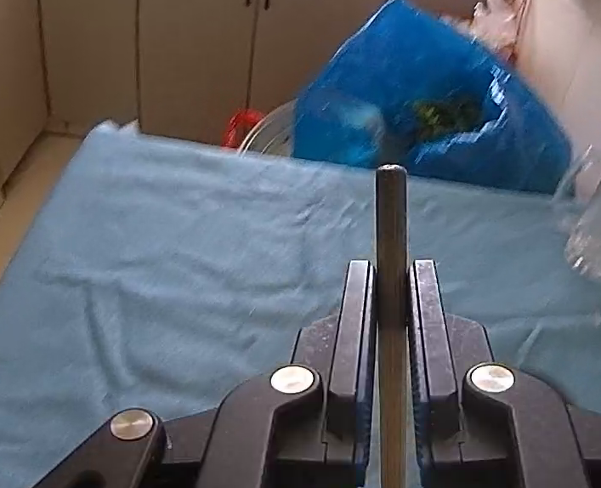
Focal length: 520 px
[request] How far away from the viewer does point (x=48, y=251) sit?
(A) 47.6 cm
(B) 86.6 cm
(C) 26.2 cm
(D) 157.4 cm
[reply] (A) 47.6 cm
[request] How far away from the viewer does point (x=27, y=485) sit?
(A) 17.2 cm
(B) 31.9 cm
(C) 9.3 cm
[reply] (B) 31.9 cm
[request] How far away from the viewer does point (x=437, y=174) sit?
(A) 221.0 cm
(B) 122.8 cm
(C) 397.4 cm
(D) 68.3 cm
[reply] (D) 68.3 cm
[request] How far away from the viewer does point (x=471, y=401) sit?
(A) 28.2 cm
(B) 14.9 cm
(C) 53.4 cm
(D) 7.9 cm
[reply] (D) 7.9 cm
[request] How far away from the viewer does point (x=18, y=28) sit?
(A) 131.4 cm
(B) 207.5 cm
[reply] (A) 131.4 cm
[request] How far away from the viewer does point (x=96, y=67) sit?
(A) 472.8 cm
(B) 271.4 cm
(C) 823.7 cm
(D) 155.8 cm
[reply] (D) 155.8 cm
